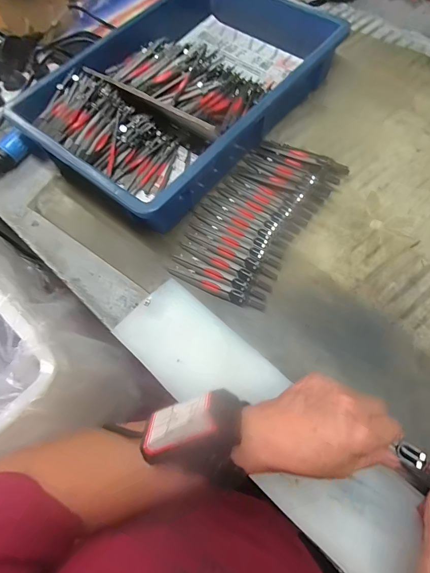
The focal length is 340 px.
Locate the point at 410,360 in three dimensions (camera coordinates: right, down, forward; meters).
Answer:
(0.212, 0.080, 0.362)

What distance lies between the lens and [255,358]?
0.375m

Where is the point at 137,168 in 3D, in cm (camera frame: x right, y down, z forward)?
(-10.9, -16.7, 48.6)

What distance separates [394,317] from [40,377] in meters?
0.361

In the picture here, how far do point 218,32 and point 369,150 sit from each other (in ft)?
1.176

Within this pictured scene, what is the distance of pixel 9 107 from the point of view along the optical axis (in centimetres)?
46.6

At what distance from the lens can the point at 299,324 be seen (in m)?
0.388

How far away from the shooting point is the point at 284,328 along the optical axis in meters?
0.387

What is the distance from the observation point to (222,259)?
42.2 cm

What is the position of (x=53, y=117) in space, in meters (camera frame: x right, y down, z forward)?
(-0.220, -0.232, 0.473)

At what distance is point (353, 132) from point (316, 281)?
256mm

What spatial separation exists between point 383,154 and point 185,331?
1.227ft

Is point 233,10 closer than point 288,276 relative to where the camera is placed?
No

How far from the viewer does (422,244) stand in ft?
1.354

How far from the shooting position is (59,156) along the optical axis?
0.431 m

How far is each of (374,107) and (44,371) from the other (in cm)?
56.5

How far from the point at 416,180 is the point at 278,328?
0.938 ft

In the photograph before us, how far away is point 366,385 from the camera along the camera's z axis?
35.6 centimetres

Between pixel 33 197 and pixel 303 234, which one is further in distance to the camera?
pixel 33 197

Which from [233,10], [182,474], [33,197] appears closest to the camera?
[182,474]

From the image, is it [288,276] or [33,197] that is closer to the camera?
[288,276]

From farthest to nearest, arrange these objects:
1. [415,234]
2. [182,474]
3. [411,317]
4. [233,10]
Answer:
[233,10]
[415,234]
[411,317]
[182,474]

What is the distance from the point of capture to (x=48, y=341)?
1.014 feet
